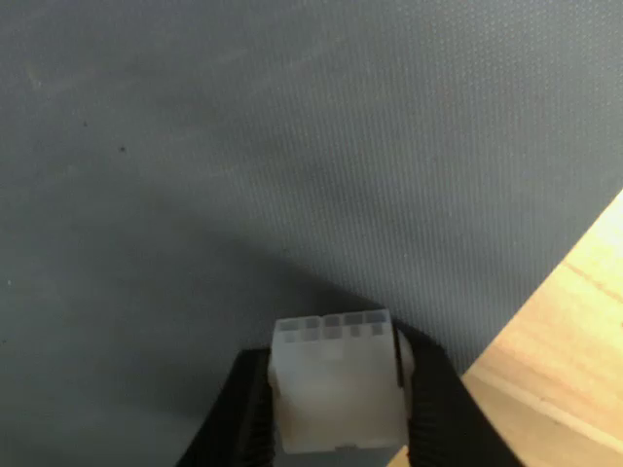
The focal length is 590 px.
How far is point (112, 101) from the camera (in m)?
0.103
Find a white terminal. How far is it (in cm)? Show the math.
Position in the image: (338, 394)
Endpoints: (271, 386), (411, 376)
Size in the image = sqrt((411 - 271)**2 + (386 - 376)**2) = 140 px
Actual size ~ 2.6 cm
Depth = focal length * actual size / size in the image = 590 * 2.6 / 140 = 11.0 cm
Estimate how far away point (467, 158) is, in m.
0.105
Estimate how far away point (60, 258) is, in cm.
11.6
